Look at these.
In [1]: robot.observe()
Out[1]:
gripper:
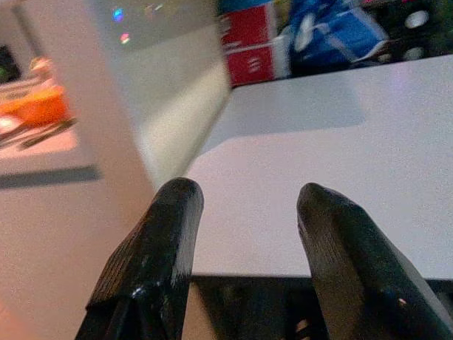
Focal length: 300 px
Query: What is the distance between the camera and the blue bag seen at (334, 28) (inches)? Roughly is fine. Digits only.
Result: 34
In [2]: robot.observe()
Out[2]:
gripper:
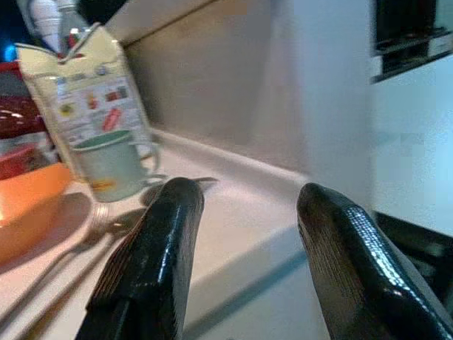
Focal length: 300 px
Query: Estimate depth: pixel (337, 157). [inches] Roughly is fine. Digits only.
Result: 11
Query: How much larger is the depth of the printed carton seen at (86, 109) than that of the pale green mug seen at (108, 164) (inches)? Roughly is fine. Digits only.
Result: 4
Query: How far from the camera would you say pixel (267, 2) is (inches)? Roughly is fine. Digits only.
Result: 9
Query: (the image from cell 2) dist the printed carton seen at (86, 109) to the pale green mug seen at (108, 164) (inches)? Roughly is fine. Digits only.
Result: 6
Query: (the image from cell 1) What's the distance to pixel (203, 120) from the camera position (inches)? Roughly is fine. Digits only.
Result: 27
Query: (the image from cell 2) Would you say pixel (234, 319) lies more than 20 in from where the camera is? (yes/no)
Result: no
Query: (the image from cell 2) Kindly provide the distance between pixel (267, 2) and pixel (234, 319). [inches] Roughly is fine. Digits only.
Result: 11
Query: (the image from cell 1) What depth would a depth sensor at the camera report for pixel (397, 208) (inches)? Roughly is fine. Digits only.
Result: 12
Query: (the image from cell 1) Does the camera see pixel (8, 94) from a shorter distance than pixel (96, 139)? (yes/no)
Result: no
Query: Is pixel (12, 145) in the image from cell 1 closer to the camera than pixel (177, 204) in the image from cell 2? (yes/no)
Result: no
